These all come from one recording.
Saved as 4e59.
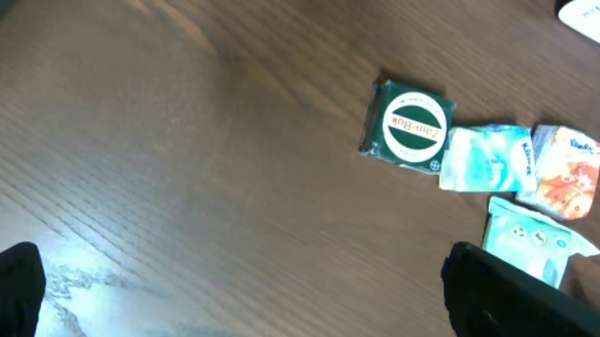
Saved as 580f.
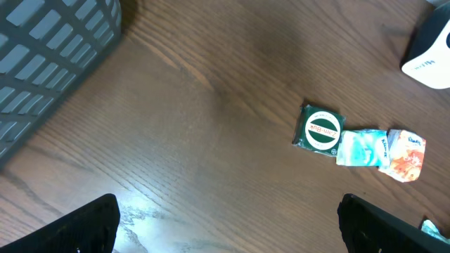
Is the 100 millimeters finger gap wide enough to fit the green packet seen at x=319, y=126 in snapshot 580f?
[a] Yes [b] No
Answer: [a] Yes
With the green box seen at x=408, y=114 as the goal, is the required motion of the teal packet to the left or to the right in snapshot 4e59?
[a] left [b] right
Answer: [a] left
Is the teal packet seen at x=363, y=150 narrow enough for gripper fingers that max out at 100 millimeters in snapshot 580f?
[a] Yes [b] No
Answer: [a] Yes
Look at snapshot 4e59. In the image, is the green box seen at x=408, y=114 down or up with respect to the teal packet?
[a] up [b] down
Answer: [a] up
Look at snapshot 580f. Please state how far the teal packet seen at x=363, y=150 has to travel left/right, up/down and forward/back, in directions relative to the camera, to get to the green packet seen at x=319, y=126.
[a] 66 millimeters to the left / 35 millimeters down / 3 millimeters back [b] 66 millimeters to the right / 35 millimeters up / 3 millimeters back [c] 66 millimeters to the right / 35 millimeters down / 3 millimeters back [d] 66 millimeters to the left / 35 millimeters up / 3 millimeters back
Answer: [d] 66 millimeters to the left / 35 millimeters up / 3 millimeters back
